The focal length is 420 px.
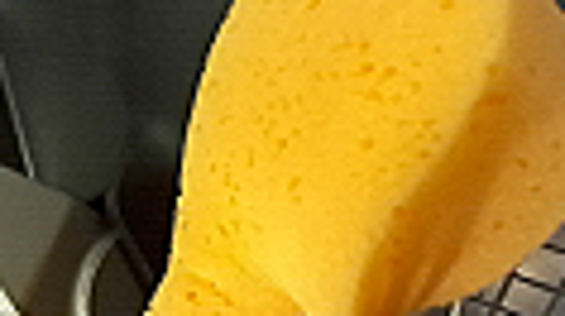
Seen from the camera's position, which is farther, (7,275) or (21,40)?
(21,40)

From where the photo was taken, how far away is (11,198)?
0.766 ft

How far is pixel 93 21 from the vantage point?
31.7 centimetres

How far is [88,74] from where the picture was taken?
33.0 centimetres

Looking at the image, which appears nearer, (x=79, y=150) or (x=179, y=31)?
(x=179, y=31)

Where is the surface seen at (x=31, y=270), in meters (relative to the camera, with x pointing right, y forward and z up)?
(-0.139, 0.225, -0.062)

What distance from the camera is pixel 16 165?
1.286ft

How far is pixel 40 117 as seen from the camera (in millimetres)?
372

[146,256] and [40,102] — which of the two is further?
[40,102]

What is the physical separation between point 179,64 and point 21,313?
162mm

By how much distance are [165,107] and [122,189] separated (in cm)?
5.8

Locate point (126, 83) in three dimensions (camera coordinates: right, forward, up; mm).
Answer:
(-112, 293, 53)

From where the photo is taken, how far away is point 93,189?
0.351 m

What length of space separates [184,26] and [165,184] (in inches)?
3.94

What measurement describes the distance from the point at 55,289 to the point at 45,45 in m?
0.230

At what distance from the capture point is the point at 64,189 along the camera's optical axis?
370 mm

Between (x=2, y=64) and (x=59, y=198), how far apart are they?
234 millimetres

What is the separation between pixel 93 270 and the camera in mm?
243

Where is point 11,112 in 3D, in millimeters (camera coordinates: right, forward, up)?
(-266, 395, 45)

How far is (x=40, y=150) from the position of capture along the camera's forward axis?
14.91 inches

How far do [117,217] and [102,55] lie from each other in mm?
138
